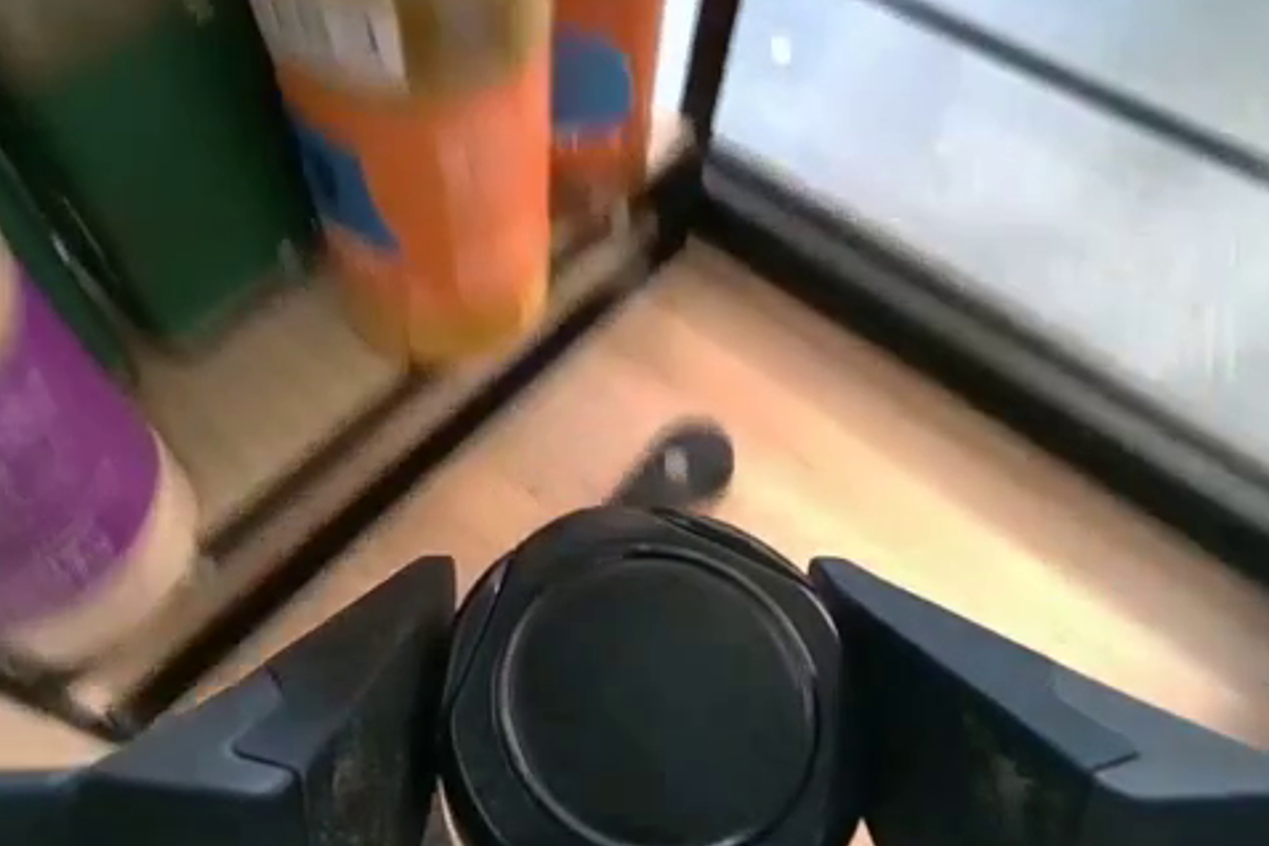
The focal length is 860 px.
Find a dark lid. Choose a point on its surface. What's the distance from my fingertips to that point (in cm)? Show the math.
Where the fingertips would meet: pixel (637, 591), depth ≈ 10.9 cm
Dark lid: pixel (653, 791), depth ≈ 8.1 cm
Ahead = object depth − fingertip depth = 8.1 − 10.9 = -2.8 cm
Right of the fingertips ≈ -0.1 cm
Down from the fingertips ≈ 1.4 cm
Straight-line distance = √(ahead² + right² + down²) = √((-2.8)² + (-0.1)² + 1.4²) = 3.1 cm
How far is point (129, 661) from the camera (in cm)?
17.5
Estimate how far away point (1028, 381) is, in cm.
22.1
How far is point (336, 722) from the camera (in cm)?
6.5
